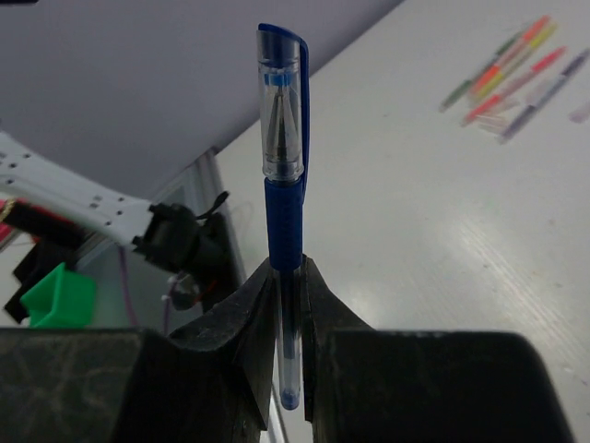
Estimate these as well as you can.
the point at <276, 108> camera distance: 9 centimeters
the point at <151, 376> or the point at <502, 293> nearer camera: The point at <151, 376>
the point at <507, 277> distance from lens: 36 centimeters
viewer distance to the point at <290, 418>: 7 centimeters
distance camera to the point at <63, 141>: 68 centimeters
distance camera to the point at <507, 294>: 35 centimeters
dist the point at <276, 108> to the point at <290, 418>: 7 centimeters
